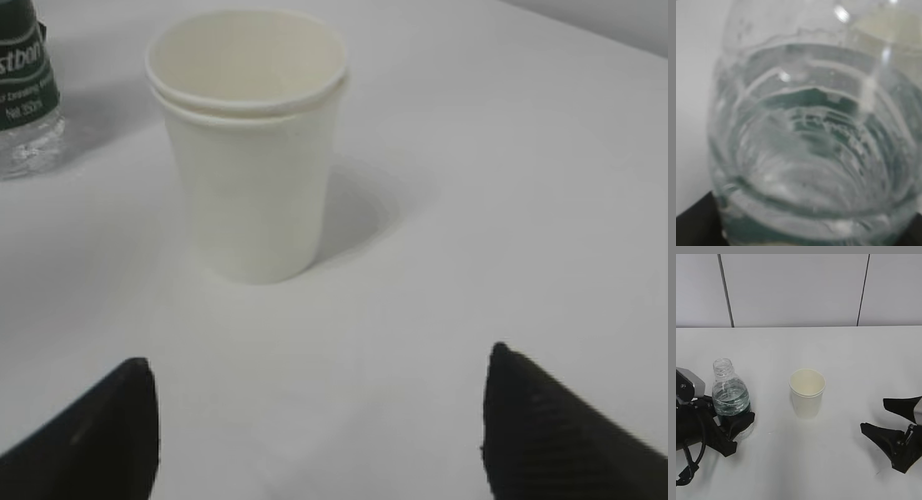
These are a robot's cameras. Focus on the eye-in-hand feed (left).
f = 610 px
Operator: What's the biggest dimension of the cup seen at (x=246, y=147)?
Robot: approximately 4.1 inches
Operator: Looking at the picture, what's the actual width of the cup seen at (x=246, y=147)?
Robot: approximately 2.3 inches
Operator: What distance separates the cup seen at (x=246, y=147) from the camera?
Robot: approximately 7.9 inches
